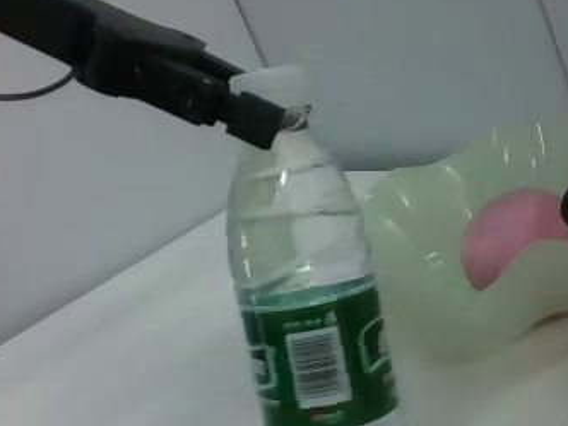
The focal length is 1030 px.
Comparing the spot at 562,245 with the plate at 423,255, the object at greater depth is the plate at 423,255.
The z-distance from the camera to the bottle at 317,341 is 421 millimetres.
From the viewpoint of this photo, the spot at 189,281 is 832 millimetres away.
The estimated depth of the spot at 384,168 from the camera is 918 millimetres.
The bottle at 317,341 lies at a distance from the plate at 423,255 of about 221 millimetres.
